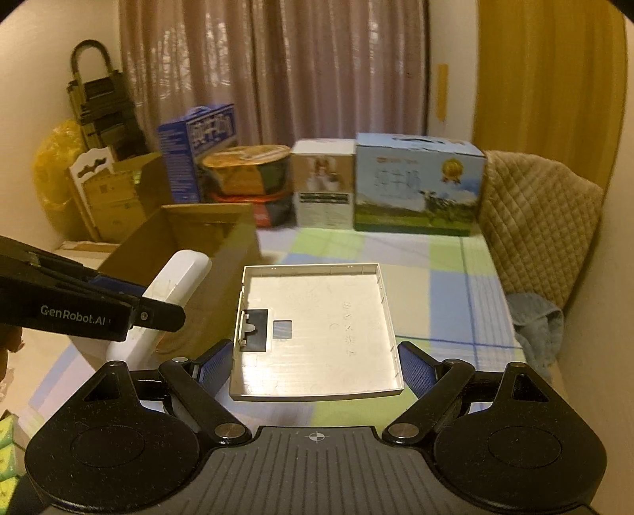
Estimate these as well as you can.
Find the distance between the blue carton at <188, 138> and the white tray at <340, 351>. (Unit: cm) Round it.

61 cm

is the white tray at <340, 351> thinner than 11 cm across
Write 1 for yes and 0 for no.

1

closer one? the cardboard box at <415, 183> / the white tray at <340, 351>

the white tray

Can you tell how far the blue carton at <188, 138> is from the camera in cm? Round it.

56 cm

